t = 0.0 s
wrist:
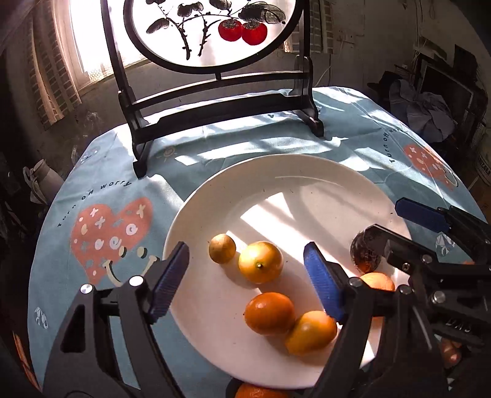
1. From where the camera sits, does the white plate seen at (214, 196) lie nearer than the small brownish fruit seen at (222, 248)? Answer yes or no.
No
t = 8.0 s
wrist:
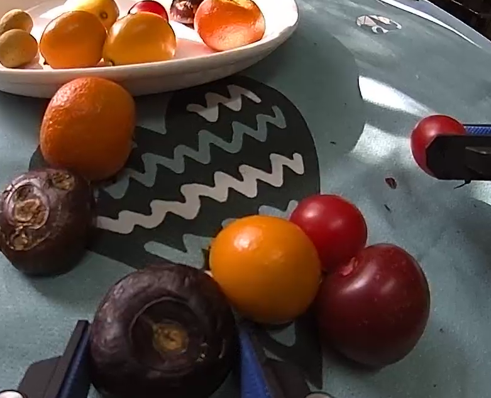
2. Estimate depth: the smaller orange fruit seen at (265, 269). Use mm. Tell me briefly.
Estimated at 115 mm.
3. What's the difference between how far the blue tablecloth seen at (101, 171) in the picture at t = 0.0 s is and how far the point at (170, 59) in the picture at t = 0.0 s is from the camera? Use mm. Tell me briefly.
Roughly 60 mm farther from the camera.
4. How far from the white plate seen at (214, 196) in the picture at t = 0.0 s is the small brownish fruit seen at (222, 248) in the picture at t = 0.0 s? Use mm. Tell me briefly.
Roughly 73 mm in a straight line.
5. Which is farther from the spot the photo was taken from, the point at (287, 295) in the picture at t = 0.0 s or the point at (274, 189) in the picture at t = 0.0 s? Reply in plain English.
Farther: the point at (274, 189) in the picture at t = 0.0 s
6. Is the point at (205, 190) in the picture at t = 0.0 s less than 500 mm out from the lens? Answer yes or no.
Yes
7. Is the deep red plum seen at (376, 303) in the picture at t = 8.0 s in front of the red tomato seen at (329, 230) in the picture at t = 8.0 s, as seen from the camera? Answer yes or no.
Yes
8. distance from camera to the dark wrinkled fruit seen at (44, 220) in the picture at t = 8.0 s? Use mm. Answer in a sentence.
The depth is 124 mm.
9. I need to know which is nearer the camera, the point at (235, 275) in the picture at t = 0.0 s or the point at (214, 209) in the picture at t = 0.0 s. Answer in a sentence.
It's the point at (235, 275) in the picture at t = 0.0 s.
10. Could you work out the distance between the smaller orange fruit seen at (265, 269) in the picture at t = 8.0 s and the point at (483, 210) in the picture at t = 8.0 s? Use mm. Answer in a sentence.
It comes to 157 mm.
